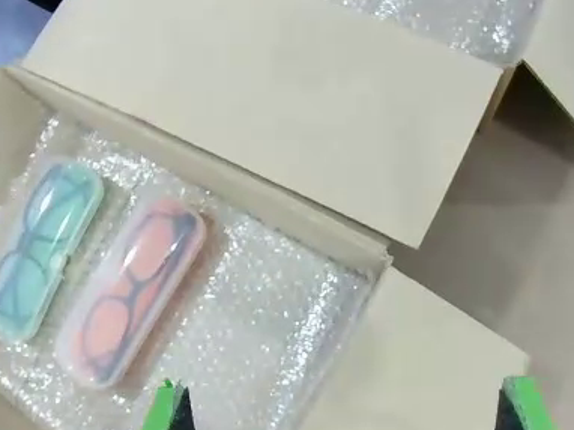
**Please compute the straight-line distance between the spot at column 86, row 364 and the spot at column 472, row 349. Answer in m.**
I get 0.291 metres.

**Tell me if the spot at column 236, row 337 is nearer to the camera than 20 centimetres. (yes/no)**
No.

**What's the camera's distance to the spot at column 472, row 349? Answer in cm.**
Close to 28.8 centimetres.

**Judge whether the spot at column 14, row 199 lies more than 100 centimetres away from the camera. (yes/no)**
No.

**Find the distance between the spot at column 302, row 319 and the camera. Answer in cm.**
Somewhere near 39.7 centimetres.

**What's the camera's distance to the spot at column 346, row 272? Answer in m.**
It's 0.393 metres away.

